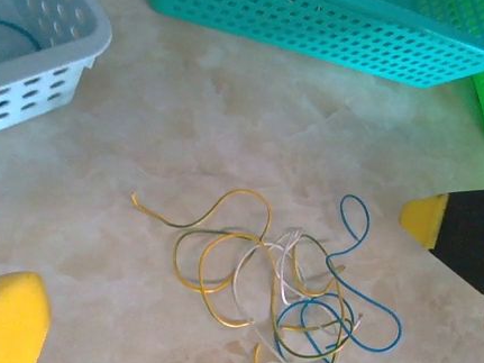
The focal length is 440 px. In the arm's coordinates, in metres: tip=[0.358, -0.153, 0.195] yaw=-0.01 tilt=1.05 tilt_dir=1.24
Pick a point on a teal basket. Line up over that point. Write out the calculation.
Teal basket: pixel (457, 17)
Where the gripper would land: (102, 345)
Gap right in the picture ≈ 0.272 m
Gap up in the picture ≈ 0.301 m
Picture right, in the arm's axes = (cos(yaw), sin(yaw)) = (cos(-0.01), sin(-0.01)) = (1.000, -0.010)
Picture up, in the arm's axes = (-sin(yaw), cos(yaw)) = (0.010, 1.000)
Move = gap right × picture right + gap up × picture up = 0.272 × (1.000, -0.010) + 0.301 × (0.010, 1.000) = (0.275, 0.298) m
New position = tip + move = (0.358, -0.153) + (0.275, 0.298) = (0.633, 0.145) m
Distance to move = √(0.275² + 0.298²) = 0.405 m
Lined up before the move (within 0.02 m)? 0.405 ≥ 0.02, so no
